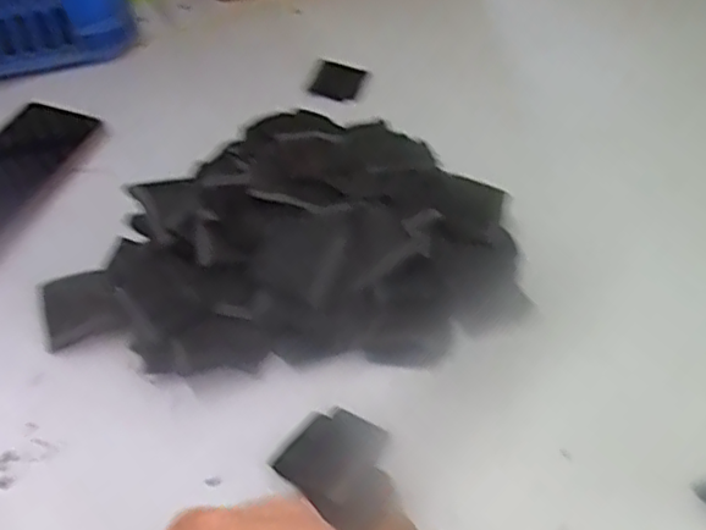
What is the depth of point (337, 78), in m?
0.64
